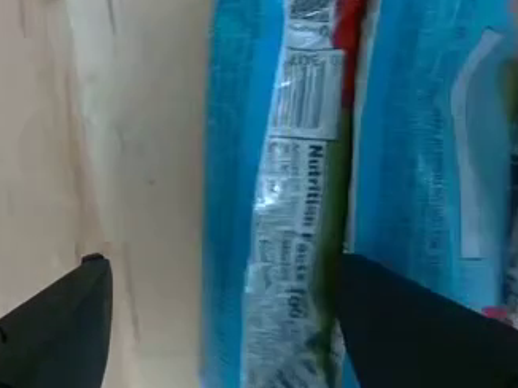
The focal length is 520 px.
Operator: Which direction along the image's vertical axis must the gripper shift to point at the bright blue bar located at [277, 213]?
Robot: Up, in its own frame.
